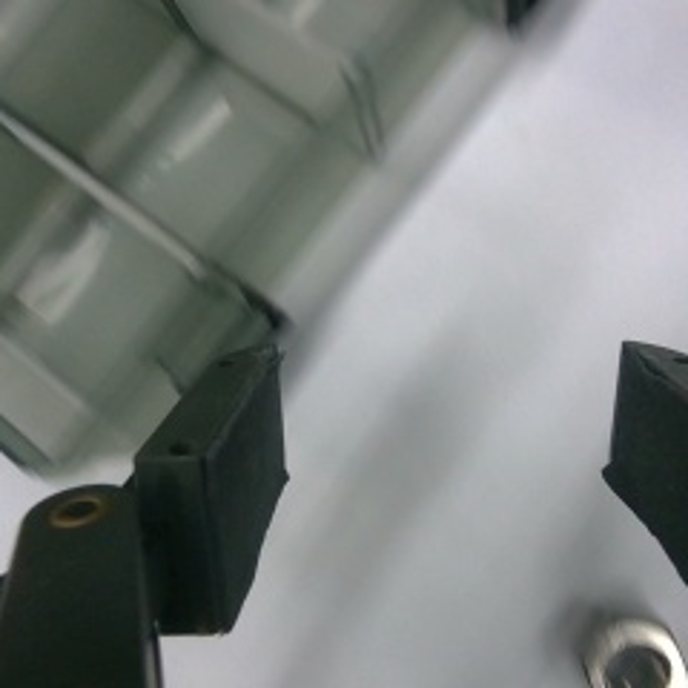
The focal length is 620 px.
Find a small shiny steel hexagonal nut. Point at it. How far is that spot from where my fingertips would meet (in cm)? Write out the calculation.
Where the fingertips would meet: at (453, 385), depth ≈ 11.4 cm
Small shiny steel hexagonal nut: at (632, 657), depth ≈ 13.5 cm
Ahead = object depth - fingertip depth = 13.5 - 11.4 = 2.1 cm
Right of the fingertips ≈ 4.1 cm
Down from the fingertips ≈ 6.1 cm
Total distance = √(ahead² + right² + down²) = √(2.1² + 4.1² + 6.1²) = 7.6 cm
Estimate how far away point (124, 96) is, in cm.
16.5
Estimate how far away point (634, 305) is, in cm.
15.0
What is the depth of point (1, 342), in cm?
16.4
